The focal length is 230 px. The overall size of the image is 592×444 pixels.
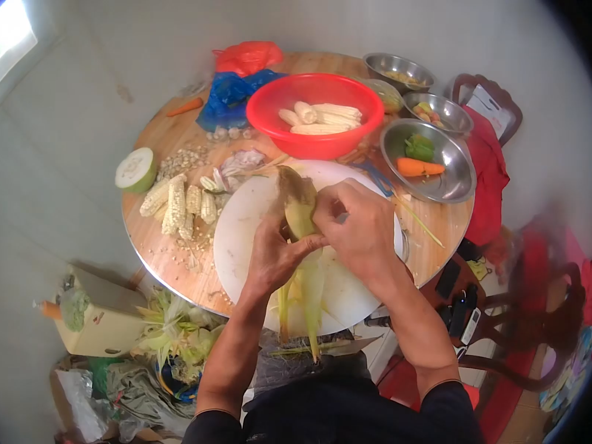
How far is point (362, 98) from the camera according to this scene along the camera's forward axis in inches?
24.25

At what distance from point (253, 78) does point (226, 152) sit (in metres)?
0.377

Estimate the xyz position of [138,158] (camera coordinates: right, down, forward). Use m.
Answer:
(-0.493, -0.207, 0.574)

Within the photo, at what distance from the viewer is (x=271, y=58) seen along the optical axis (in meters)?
1.036

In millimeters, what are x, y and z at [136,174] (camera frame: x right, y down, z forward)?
(-463, -145, 538)

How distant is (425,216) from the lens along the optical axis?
0.533 meters

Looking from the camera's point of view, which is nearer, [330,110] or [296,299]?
[296,299]

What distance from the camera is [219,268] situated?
1.556 ft

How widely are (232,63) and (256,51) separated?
19.8 cm

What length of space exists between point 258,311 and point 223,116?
2.173 feet

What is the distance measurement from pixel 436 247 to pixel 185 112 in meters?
1.079

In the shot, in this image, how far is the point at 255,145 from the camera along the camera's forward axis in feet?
2.229

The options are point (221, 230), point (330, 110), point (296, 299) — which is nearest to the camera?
point (296, 299)

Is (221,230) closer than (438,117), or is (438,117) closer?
(221,230)

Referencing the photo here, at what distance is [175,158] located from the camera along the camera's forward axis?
26.64 inches

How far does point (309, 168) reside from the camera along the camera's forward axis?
1.915ft

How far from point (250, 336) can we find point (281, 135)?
0.487 meters

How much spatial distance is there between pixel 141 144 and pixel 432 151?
109.2 cm

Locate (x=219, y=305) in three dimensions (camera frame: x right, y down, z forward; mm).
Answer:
(-166, 184, 460)

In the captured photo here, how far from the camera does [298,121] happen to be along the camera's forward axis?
63.8cm

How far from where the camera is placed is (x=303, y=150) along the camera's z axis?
600 millimetres

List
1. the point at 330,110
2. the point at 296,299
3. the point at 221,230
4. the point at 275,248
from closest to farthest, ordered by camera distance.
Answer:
1. the point at 275,248
2. the point at 296,299
3. the point at 221,230
4. the point at 330,110
